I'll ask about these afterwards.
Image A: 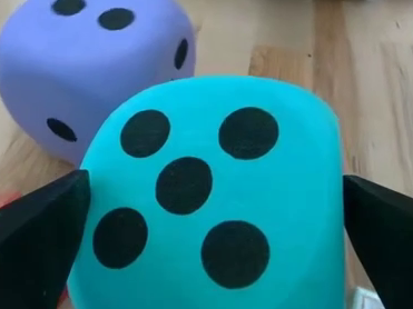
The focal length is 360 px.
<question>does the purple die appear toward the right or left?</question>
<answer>Left.</answer>
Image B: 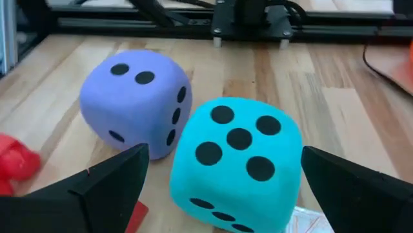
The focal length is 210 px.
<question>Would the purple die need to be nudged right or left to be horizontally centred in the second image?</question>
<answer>Right.</answer>
